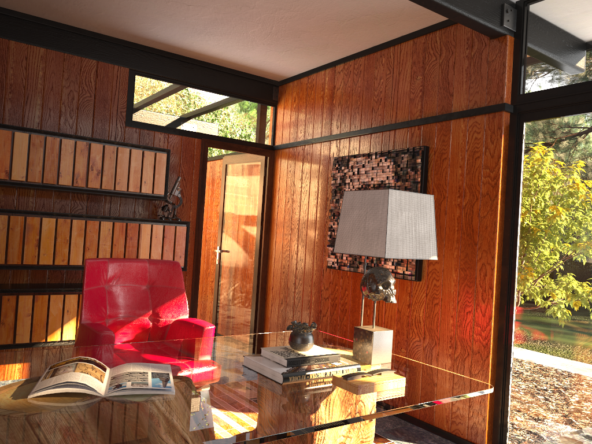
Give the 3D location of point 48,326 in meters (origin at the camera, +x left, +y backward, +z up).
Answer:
(1.66, -3.43, -0.70)

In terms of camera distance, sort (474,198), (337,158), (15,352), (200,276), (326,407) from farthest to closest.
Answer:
1. (200,276)
2. (337,158)
3. (474,198)
4. (15,352)
5. (326,407)

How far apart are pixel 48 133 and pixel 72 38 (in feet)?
2.73

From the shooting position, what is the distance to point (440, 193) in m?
3.22

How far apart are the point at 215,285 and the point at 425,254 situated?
3.45 meters

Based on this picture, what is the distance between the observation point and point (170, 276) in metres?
3.04

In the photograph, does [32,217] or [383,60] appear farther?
[383,60]

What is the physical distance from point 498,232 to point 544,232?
0.24 meters

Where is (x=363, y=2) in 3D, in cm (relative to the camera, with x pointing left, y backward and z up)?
(-40, -308, 132)

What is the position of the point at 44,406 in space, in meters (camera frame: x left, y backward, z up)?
(0.71, -1.45, -0.52)

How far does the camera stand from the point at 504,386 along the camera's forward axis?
2.87 m

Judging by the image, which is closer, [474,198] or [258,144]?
[474,198]

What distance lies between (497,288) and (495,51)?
1362mm

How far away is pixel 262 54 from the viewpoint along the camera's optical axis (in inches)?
162

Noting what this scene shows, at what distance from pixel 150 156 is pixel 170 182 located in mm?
460

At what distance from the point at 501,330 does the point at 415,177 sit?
1.06 meters

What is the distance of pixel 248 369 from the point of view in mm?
1970

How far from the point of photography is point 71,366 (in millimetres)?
1689

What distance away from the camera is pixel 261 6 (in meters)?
3.23

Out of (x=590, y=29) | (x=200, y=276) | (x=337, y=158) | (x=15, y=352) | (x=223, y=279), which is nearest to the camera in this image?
(x=15, y=352)

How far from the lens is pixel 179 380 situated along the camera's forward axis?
177 centimetres

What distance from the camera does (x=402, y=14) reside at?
321 cm
